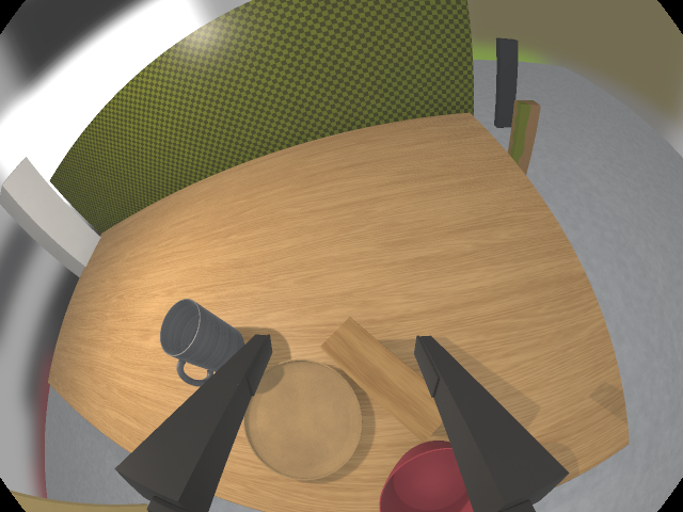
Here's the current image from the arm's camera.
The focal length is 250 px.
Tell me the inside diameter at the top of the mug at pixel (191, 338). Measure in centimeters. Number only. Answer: 8.0
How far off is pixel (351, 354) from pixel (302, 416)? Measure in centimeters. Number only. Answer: 13.1
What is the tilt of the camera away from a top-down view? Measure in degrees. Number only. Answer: 38
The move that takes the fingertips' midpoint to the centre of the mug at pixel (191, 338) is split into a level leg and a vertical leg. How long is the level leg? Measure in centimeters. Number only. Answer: 25.0
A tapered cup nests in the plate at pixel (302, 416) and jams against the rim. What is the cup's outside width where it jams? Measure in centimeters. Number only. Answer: 15.6
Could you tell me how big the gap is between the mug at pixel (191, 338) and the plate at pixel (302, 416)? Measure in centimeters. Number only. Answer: 4.9
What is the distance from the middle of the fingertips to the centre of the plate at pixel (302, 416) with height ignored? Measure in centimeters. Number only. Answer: 11.4
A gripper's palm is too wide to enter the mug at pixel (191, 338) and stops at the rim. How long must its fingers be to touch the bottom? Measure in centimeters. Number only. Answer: 9.6
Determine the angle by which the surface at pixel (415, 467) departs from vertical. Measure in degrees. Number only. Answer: 90
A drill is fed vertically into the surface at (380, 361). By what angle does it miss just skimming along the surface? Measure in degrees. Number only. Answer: 90
